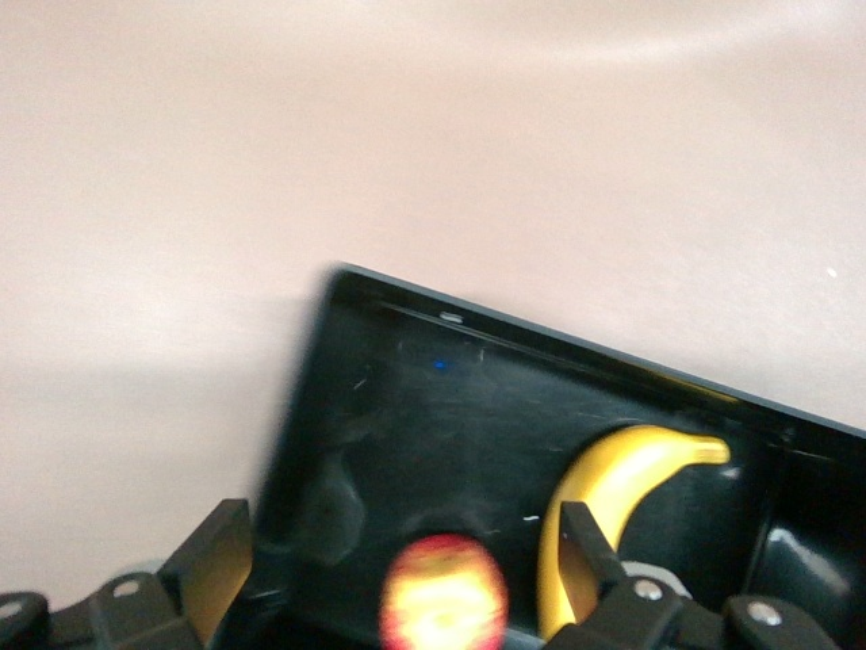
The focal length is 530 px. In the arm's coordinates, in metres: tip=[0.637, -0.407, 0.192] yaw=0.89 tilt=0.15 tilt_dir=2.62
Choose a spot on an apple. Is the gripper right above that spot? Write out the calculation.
Apple: at (443, 595)
Spot straight below the gripper: (429, 438)
Gap right in the picture ≈ 0.009 m
Gap up in the picture ≈ -0.078 m
Picture right, in the arm's axes = (cos(yaw), sin(yaw)) = (cos(0.89), sin(0.89)) = (0.629, 0.777)
Picture up, in the arm's axes = (-sin(yaw), cos(yaw)) = (-0.777, 0.629)
Move = gap right * picture right + gap up * picture up = 0.009 * (0.629, 0.777) + (-0.078) * (-0.777, 0.629) = (0.066, -0.042) m
Goal = tip + move = (0.637, -0.407) + (0.066, -0.042) = (0.703, -0.449) m
Length of the move = sqrt(0.066^2 + (-0.042)^2) = 0.078 m
Lined up (within 0.02 m)? 0.078 >= 0.02, so no
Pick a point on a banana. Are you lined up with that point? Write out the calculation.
Banana: at (632, 459)
Spot straight below the gripper: (429, 438)
Gap right in the picture ≈ 0.124 m
Gap up in the picture ≈ -0.009 m
Picture right, in the arm's axes = (cos(yaw), sin(yaw)) = (cos(0.89), sin(0.89)) = (0.629, 0.777)
Picture up, in the arm's axes = (-sin(yaw), cos(yaw)) = (-0.777, 0.629)
Move = gap right * picture right + gap up * picture up = 0.124 * (0.629, 0.777) + (-0.009) * (-0.777, 0.629) = (0.085, 0.091) m
Goal = tip + move = (0.637, -0.407) + (0.085, 0.091) = (0.722, -0.316) m
Length of the move = sqrt(0.085^2 + 0.091^2) = 0.125 m
Lined up (within 0.02 m)? 0.125 >= 0.02, so no
